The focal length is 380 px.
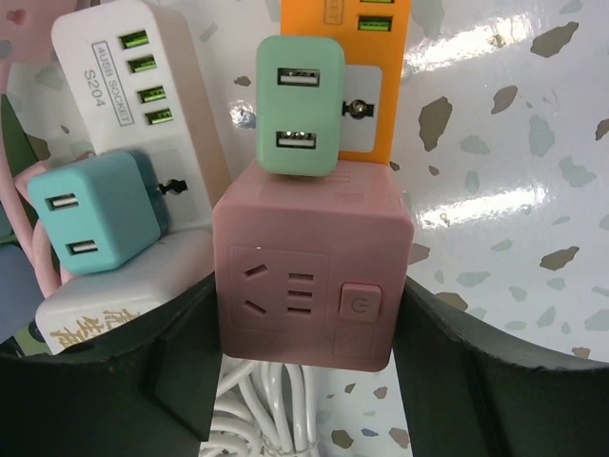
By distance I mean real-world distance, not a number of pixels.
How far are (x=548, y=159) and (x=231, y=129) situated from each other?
15.8 cm

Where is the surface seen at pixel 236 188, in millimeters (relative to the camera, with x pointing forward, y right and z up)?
(114, -23, 14)

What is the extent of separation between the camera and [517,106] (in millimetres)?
173

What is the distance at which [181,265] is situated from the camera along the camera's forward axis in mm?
145

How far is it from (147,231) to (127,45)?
7.7 centimetres

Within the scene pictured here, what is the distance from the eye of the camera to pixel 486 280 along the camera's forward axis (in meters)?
0.208

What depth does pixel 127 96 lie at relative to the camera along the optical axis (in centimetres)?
15.9

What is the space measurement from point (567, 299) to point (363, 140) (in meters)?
0.155

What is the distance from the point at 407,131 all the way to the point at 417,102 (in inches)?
0.56

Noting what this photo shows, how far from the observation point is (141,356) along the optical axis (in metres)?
0.072

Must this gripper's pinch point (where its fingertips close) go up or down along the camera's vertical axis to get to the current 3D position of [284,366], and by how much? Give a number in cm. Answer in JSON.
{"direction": "down", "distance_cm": 6.5}

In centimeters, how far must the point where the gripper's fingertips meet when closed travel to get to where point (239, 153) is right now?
8.5

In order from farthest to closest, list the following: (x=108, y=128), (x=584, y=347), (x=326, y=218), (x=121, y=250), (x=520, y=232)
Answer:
(x=584, y=347) > (x=520, y=232) > (x=108, y=128) > (x=121, y=250) > (x=326, y=218)

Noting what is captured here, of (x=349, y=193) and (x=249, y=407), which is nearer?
(x=349, y=193)

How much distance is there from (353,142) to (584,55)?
11.4 centimetres

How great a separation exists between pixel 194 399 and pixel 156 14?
14.5cm

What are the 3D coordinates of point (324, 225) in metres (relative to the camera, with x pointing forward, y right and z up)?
(0.104, 0.003, 0.003)

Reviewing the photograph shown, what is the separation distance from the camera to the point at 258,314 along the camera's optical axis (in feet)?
0.389

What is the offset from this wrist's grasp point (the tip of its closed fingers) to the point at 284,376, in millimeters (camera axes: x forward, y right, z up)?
(89, -17, -73)

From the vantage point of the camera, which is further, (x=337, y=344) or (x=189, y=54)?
(x=189, y=54)

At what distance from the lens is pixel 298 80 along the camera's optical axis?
10.3 cm

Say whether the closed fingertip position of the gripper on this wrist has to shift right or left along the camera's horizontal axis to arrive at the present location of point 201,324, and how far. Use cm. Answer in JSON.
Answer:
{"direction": "left", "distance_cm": 3.1}

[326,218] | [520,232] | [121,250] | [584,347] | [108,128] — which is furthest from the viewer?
[584,347]

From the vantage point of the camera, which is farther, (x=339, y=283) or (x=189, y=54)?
(x=189, y=54)

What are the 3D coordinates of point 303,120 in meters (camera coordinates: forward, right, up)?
(0.106, -0.003, 0.032)

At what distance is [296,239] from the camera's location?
106mm

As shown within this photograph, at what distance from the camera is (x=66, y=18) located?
14.8 cm
